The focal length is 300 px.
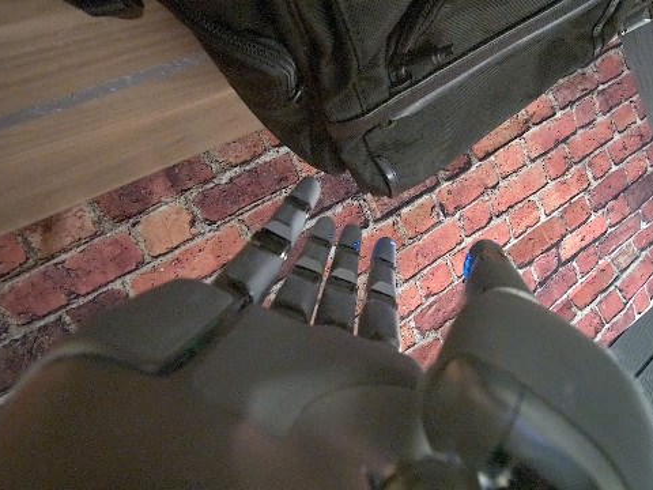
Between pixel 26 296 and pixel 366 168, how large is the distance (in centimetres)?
56.2

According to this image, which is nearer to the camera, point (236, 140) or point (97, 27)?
point (97, 27)

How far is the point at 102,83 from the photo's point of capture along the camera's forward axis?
0.294 metres

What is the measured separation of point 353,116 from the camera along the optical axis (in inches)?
8.14

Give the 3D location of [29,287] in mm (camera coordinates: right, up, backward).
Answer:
(-444, -61, -518)

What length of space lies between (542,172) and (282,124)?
0.747m

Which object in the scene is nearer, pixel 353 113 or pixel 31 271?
pixel 353 113

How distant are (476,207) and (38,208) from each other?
772 mm

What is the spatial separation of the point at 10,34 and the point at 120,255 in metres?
0.380

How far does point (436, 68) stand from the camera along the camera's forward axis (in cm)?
19.9

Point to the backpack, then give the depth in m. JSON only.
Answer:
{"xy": [385, 63], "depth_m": 0.175}

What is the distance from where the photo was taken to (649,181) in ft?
2.617

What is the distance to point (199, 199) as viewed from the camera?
0.570m

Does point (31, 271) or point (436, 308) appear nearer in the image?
point (31, 271)

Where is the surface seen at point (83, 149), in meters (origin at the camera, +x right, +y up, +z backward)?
(-0.265, 0.098, -0.377)

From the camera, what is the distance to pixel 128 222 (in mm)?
544

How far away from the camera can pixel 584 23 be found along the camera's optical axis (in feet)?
0.883

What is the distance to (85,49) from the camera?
0.832 ft
